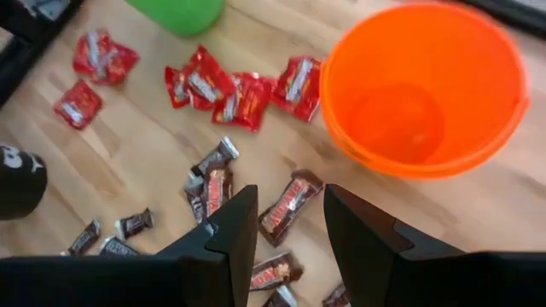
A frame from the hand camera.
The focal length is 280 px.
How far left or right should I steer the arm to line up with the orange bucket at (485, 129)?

166 mm to the right or so.

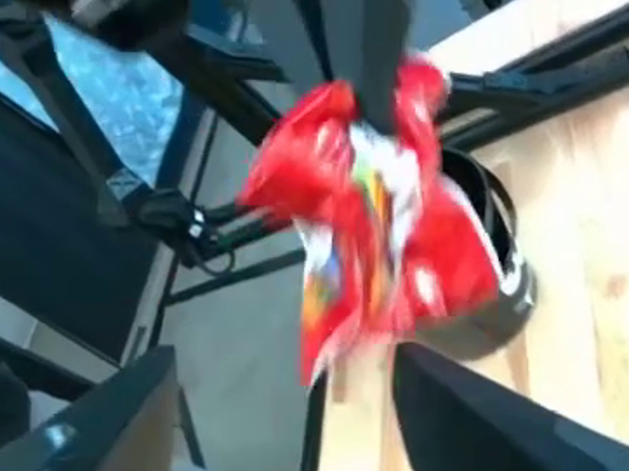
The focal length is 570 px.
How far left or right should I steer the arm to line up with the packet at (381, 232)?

16 mm to the right or so.

